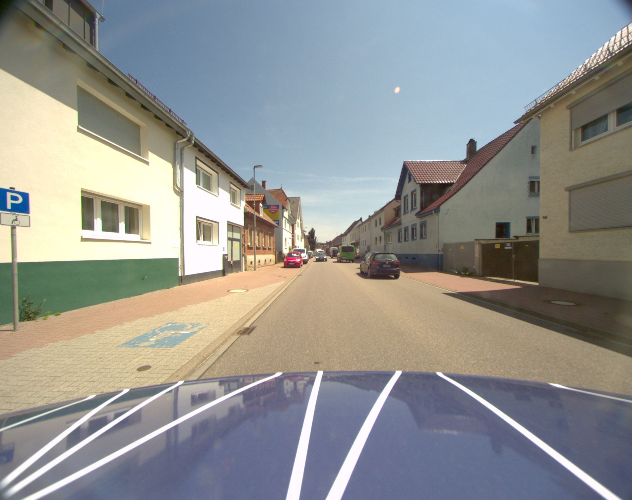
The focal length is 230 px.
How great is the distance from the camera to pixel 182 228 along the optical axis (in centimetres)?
1006

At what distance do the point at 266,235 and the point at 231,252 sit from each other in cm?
875

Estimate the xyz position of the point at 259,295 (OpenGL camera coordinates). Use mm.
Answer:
(-2166, -1742, -8875)

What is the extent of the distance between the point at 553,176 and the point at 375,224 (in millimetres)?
27520

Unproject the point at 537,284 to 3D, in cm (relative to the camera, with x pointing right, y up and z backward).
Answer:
(881, -137, -900)

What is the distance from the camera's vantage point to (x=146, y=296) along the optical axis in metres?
8.03

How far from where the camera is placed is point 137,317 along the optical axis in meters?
5.87

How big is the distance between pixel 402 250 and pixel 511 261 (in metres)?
13.5

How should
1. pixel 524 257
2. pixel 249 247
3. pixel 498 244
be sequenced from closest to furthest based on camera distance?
pixel 524 257 < pixel 498 244 < pixel 249 247

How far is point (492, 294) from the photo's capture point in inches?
332

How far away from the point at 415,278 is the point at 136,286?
43.1ft

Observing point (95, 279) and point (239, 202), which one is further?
point (239, 202)

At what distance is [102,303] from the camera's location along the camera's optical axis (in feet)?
21.4

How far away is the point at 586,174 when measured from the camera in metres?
7.16

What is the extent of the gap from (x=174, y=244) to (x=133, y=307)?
10.8 ft

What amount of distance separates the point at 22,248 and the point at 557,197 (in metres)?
15.1

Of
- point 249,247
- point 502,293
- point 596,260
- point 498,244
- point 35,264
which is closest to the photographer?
point 35,264

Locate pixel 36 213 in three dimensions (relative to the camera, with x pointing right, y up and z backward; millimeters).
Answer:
(-6061, 793, -5184)

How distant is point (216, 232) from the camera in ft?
43.4

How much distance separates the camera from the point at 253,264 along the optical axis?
1961 cm

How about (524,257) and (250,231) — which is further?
(250,231)

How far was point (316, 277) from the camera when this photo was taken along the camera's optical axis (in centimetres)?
1512
